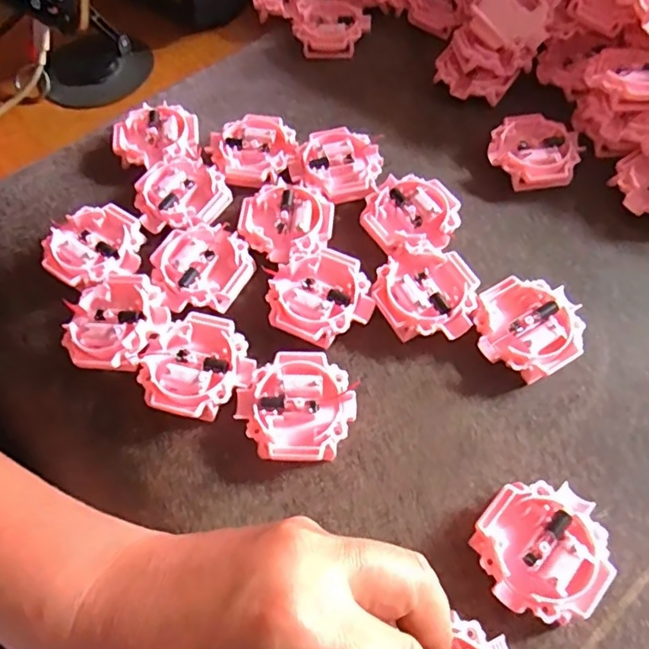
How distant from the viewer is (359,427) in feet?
0.89

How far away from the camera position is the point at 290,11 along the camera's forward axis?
42.3 cm

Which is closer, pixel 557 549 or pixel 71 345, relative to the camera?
pixel 557 549

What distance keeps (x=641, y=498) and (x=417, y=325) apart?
0.13 m

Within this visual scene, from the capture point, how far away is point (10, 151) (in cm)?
39.4

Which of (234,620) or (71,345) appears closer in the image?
(234,620)

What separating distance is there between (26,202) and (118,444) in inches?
6.81

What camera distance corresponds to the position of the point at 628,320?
300 mm

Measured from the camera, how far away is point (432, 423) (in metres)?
0.27

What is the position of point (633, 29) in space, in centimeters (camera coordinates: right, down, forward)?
(19.6, -18.7, 35.7)

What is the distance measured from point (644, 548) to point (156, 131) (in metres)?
0.35

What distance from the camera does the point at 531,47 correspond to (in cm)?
36.6

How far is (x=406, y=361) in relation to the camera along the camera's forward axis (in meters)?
0.29

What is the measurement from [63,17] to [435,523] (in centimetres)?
35.7

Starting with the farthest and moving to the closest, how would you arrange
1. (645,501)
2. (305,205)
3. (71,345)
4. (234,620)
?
(305,205), (71,345), (645,501), (234,620)

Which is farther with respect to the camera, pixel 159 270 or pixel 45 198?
pixel 45 198

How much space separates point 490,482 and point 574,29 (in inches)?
12.01

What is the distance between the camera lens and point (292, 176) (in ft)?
1.11

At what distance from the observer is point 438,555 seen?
0.25 metres

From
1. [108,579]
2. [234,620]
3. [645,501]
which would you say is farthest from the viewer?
[645,501]

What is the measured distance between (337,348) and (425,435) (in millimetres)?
63

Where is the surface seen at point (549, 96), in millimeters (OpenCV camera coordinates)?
(150, -153, 376)

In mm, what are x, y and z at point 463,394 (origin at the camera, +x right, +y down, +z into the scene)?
(69, 35, 280)
